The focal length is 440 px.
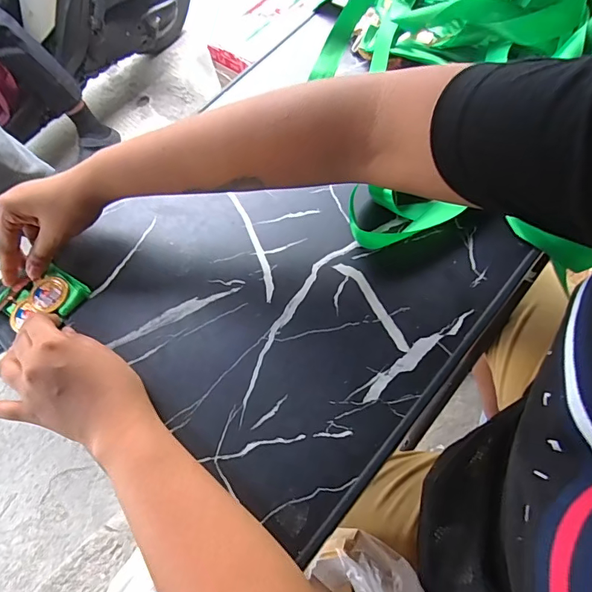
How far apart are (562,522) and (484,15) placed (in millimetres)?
420

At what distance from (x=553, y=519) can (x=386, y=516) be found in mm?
308

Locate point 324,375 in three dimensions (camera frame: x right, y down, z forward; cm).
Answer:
(2.3, 6.5, 35.6)

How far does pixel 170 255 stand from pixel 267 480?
0.231m

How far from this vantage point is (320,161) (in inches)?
12.33

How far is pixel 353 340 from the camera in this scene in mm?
365

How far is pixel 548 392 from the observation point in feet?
0.889

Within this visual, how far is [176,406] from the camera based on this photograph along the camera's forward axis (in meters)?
0.363

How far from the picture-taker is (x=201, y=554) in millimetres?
262

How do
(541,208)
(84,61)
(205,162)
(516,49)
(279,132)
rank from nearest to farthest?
1. (541,208)
2. (279,132)
3. (205,162)
4. (516,49)
5. (84,61)

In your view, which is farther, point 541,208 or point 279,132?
point 279,132

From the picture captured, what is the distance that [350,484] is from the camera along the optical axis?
0.316 meters

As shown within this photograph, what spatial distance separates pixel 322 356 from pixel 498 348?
1.155 ft

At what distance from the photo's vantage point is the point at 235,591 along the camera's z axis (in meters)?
0.250

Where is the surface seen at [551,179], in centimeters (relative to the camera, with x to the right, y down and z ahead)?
(13.7, -6.3, 23.5)

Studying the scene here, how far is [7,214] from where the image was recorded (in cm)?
38.1

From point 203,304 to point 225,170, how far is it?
128 mm

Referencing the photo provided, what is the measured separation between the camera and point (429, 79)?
0.268 meters

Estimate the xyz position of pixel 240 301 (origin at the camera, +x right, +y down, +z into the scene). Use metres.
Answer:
(-0.051, 0.005, 0.399)

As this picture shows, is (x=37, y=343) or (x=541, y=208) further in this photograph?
(x=37, y=343)

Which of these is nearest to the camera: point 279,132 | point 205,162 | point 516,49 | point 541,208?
point 541,208

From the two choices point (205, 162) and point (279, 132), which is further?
point (205, 162)

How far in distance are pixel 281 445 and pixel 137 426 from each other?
10.8 cm
